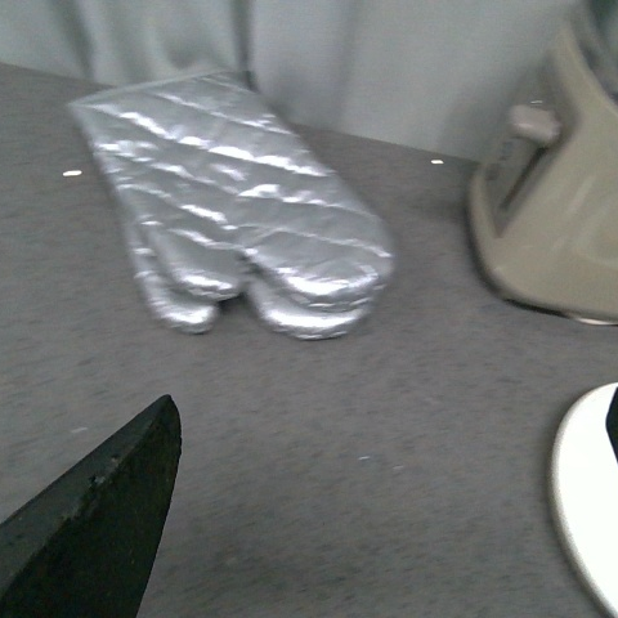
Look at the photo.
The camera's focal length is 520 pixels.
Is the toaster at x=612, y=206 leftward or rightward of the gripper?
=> To center on the toaster at x=612, y=206, the arm must translate right.
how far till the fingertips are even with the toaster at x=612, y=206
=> The axial distance from the jaws to the toaster at x=612, y=206 is 24.1 centimetres.
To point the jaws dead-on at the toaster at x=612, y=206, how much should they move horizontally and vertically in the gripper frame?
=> To center the toaster at x=612, y=206 on the tool axis, the gripper moves 16.5 centimetres to the right and 3.6 centimetres down.
